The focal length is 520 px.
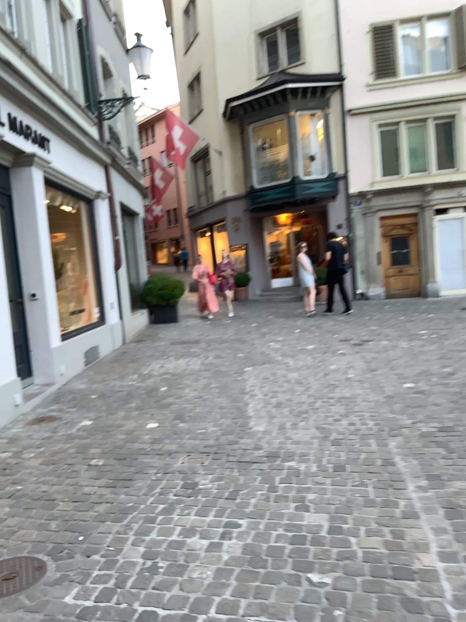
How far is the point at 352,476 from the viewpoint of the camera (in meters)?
3.11

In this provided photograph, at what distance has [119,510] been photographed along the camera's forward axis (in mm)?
2857

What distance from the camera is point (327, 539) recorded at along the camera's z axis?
8.01ft

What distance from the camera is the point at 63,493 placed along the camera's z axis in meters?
3.12

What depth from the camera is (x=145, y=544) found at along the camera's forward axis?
2504 millimetres

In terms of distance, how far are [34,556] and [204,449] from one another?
56.4 inches

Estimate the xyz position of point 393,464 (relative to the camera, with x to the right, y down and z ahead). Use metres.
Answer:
(1.00, 0.99, 3.24)

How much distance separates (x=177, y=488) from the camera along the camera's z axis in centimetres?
308

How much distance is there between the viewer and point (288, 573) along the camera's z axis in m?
2.20

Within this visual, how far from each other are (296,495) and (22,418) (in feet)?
9.58

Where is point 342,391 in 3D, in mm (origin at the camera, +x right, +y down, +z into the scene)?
(1045, 824, 4941)

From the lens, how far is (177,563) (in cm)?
233

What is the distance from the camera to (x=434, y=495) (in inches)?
111

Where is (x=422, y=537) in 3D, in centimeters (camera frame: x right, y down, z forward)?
(89, 108, 243)

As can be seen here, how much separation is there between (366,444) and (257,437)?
789mm
